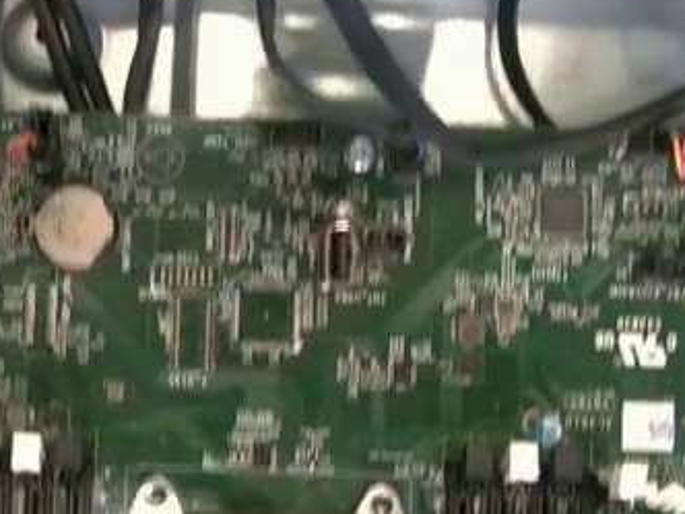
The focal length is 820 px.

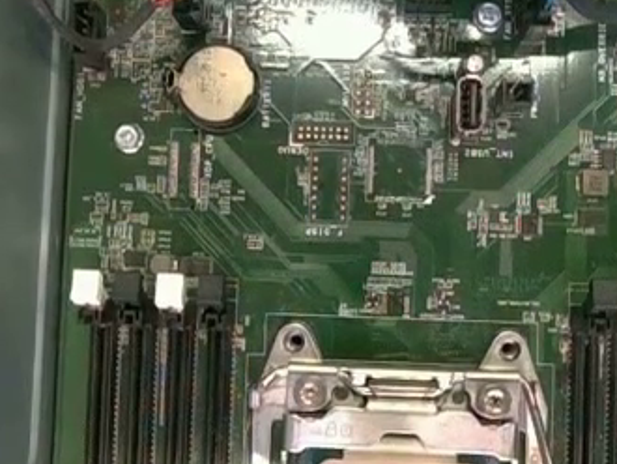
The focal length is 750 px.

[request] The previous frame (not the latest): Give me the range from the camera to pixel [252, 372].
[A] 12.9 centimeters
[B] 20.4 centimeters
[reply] [B] 20.4 centimeters
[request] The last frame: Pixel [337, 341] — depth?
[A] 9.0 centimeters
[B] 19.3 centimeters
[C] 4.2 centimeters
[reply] [B] 19.3 centimeters
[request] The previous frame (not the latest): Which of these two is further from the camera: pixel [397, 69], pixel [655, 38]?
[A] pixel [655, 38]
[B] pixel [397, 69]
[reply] [A] pixel [655, 38]
